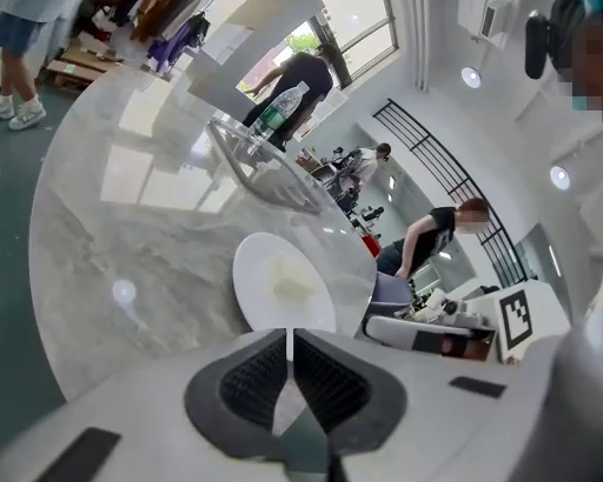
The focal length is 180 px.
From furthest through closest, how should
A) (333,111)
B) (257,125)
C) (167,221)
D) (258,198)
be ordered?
(333,111), (257,125), (258,198), (167,221)

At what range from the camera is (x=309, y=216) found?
0.448m

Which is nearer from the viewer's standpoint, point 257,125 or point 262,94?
point 257,125

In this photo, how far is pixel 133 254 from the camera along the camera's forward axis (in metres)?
0.088

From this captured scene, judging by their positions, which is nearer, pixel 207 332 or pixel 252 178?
pixel 207 332

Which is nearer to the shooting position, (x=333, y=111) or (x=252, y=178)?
(x=252, y=178)

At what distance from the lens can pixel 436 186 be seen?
3630mm

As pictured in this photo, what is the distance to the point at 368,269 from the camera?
671 millimetres

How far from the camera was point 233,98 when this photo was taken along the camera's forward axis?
4.344 feet

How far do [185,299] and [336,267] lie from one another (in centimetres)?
32.5

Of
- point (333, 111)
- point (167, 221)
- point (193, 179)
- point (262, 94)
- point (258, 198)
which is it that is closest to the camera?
point (167, 221)

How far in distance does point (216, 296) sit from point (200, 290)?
13mm

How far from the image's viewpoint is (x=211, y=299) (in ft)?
0.395

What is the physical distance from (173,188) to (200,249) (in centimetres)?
7.4

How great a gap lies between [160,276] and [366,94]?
17.650 feet

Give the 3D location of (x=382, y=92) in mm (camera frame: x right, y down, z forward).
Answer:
(2225, -3955, 3702)

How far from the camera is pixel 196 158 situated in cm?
20.6

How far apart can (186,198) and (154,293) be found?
0.348 ft

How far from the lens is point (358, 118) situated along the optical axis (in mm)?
4204

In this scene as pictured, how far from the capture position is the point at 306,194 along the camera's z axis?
56.3cm

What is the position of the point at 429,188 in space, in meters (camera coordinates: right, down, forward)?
(3.079, -1.240, 3.702)

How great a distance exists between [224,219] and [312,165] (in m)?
4.725

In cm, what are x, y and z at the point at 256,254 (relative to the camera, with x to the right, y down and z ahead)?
(-4.6, 1.4, 17.4)
